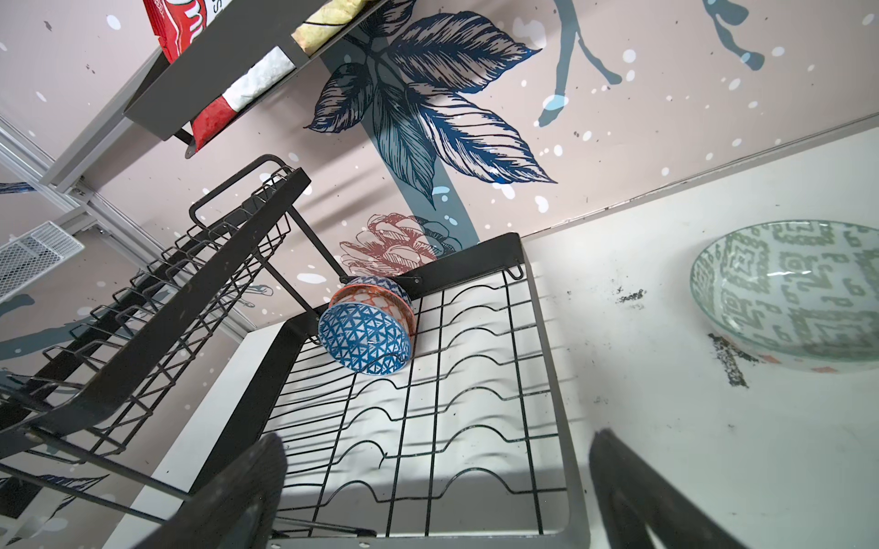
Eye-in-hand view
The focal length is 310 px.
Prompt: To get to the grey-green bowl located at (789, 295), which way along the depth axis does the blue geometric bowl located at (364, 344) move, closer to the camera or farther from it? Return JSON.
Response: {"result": "closer"}

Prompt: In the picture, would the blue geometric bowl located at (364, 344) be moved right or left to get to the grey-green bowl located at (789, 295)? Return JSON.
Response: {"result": "right"}

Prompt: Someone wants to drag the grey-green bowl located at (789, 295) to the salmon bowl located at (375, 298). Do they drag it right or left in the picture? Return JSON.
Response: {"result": "left"}

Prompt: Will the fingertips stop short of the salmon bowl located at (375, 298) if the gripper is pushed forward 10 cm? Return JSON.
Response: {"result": true}

